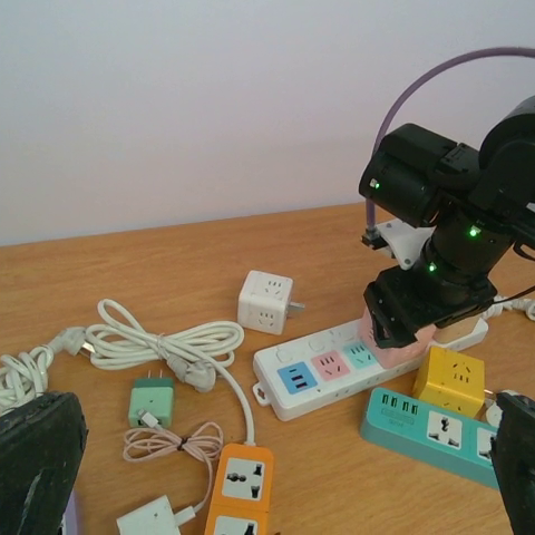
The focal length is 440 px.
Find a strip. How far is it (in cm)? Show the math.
Location: (314, 373)
Opposite edges: (320, 331), (345, 397)
Span in the image = sqrt((345 - 320)^2 + (397 - 331)^2) = 71 px
Real span ≈ 8.1 cm
Distance from the camera = focal length * real span / span in the image = 440 * 8.1 / 71 = 50.2 cm
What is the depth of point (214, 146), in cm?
65.0
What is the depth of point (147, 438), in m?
0.41
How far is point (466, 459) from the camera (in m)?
0.41
